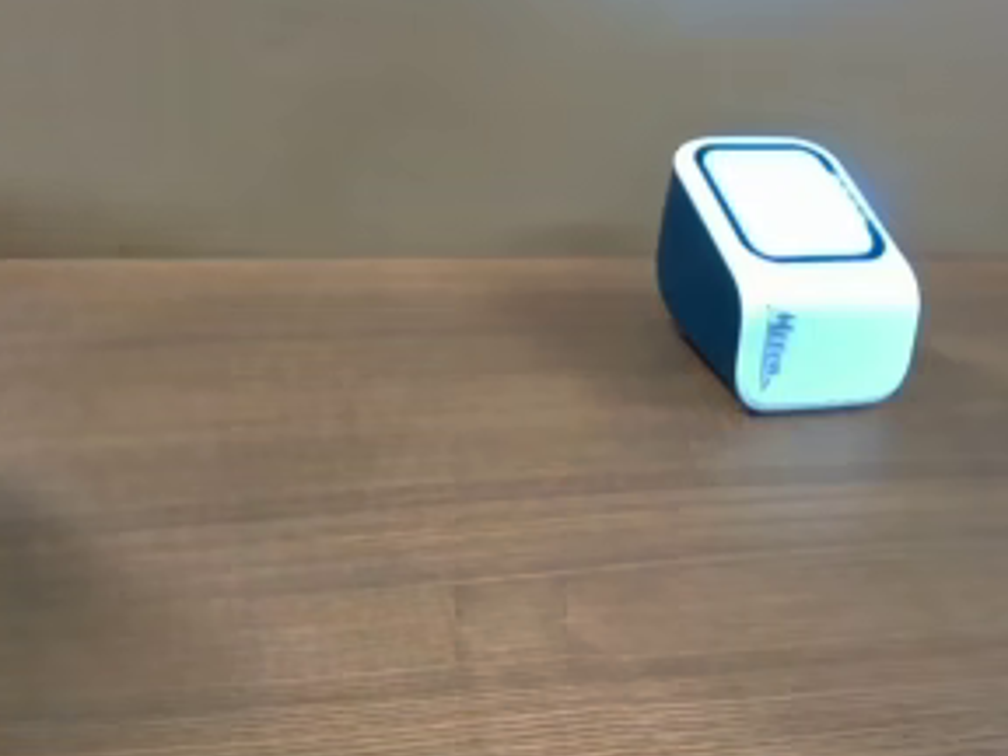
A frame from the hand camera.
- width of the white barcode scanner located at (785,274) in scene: 11.4 cm.
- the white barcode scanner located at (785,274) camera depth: 47.9 cm.
